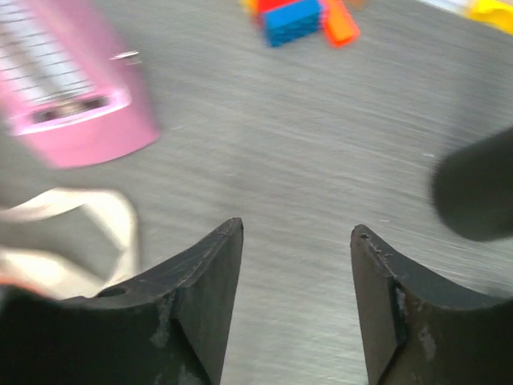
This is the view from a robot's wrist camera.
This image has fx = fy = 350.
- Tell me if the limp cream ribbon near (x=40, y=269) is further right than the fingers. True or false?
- False
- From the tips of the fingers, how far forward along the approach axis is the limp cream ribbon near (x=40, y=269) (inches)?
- It's 1.8 inches.
